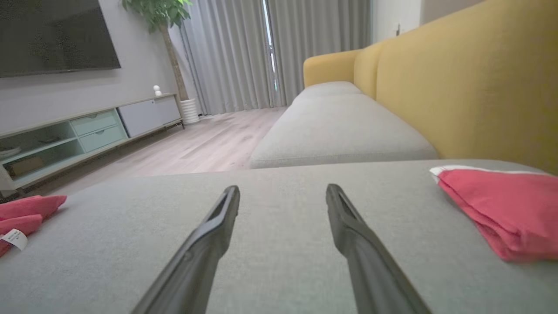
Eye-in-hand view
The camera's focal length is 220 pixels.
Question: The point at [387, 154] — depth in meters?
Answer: 0.58

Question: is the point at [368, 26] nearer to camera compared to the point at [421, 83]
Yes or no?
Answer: No.

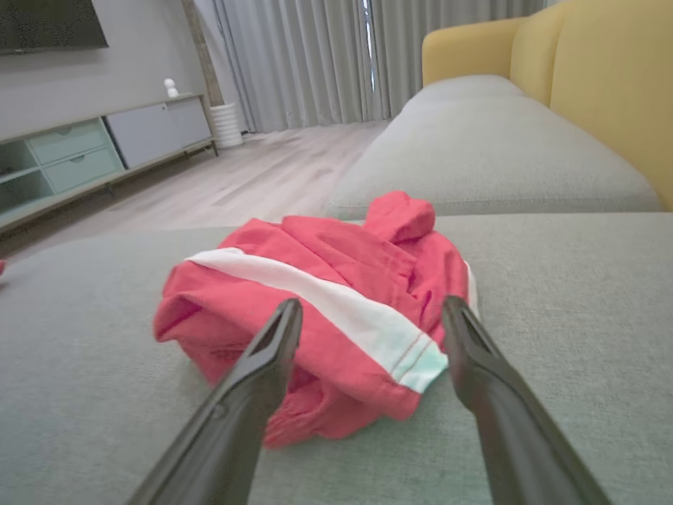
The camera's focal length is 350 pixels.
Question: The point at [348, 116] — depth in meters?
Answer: 3.66

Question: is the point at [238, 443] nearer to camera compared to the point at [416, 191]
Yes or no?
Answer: Yes.

